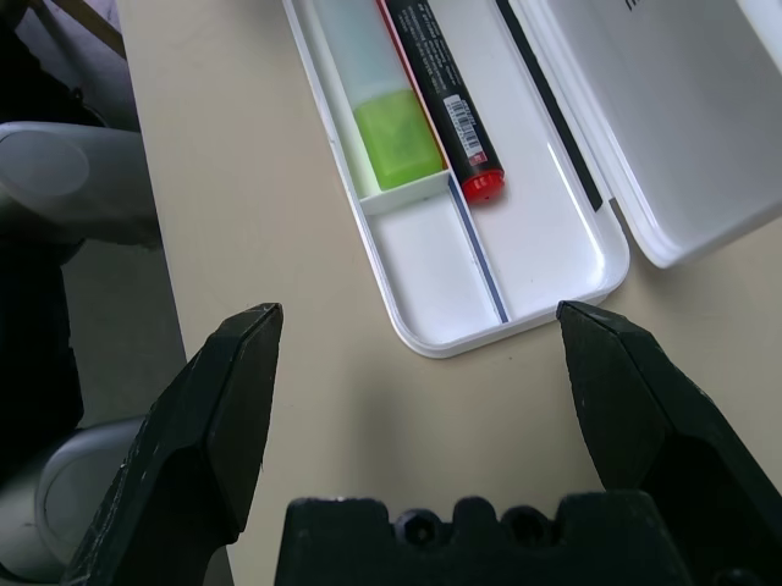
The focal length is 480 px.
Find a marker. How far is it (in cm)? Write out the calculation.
Location: (446, 87)
Opposite edges: (425, 106), (466, 87)
Size in pixels = √((466 − 425)² + (106 − 87)²) = 45 px
Physical size ≈ 1.7 cm
Distance = focal length × physical size / size in pixels = 480 × 1.7 / 45 = 18.1 cm
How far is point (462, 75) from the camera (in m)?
0.198
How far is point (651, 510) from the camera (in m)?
0.061
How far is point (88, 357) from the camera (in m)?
1.051
